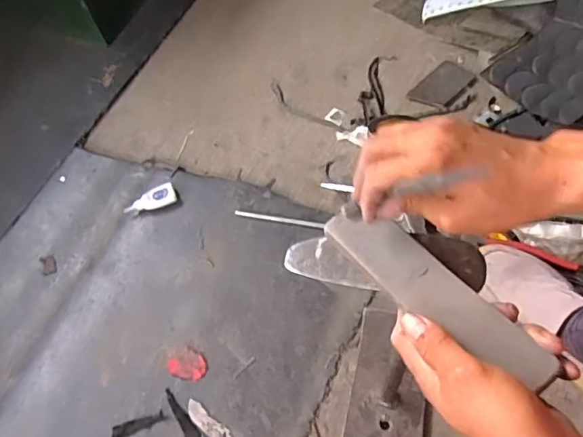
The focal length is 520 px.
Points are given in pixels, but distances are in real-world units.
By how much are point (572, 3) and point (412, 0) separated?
32.2cm

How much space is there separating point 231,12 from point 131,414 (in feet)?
2.720

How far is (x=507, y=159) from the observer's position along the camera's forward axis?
1.126 ft

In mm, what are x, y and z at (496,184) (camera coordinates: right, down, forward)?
(133, -22, 336)

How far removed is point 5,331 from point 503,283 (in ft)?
2.389

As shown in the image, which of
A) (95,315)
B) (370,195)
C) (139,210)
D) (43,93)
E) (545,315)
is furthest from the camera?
(43,93)

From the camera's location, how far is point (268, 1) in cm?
112.2

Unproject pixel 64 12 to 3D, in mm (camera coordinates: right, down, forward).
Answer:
(-437, -397, 998)

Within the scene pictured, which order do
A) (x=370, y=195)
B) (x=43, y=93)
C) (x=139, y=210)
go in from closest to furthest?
(x=370, y=195)
(x=139, y=210)
(x=43, y=93)

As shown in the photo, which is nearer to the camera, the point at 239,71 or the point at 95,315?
the point at 95,315

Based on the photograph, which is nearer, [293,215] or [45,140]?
[293,215]

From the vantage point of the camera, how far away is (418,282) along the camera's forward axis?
1.260ft

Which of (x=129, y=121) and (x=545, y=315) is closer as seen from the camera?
(x=545, y=315)

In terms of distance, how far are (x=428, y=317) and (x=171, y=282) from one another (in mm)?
518

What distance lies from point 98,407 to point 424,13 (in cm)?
92.0

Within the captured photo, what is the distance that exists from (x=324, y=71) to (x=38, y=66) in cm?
55.8

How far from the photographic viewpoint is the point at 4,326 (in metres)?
0.788

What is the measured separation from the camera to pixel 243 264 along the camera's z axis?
0.808 meters

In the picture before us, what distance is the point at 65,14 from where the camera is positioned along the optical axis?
1001 millimetres

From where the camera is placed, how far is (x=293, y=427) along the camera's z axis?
67.8 centimetres

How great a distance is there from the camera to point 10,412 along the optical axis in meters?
0.715

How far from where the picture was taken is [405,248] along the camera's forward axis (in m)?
0.402

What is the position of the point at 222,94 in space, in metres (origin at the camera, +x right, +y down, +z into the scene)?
(-0.136, -0.242, 1.015)
